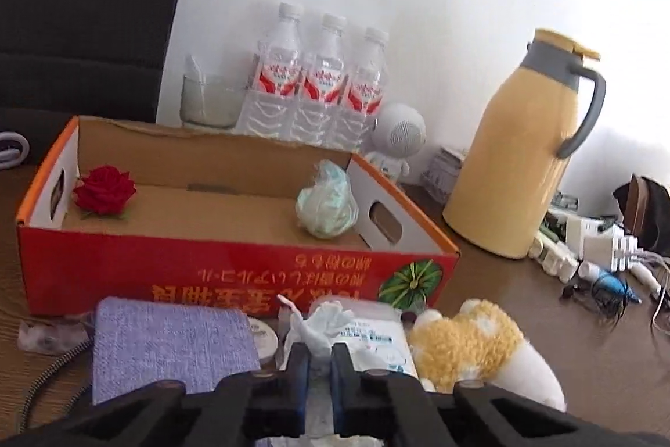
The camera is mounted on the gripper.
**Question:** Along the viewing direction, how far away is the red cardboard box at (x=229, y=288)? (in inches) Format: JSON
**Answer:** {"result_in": 11.3}

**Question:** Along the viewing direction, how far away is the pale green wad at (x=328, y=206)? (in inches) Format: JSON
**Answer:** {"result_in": 17.0}

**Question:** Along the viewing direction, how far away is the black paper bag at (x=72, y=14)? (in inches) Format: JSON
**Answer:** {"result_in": 14.2}

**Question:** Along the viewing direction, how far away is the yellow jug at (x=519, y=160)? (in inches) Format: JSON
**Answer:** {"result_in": 20.2}

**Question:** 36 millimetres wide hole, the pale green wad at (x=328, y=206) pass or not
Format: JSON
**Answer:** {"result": false}

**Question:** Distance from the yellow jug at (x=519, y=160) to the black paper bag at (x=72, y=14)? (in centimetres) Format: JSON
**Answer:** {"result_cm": 56.2}

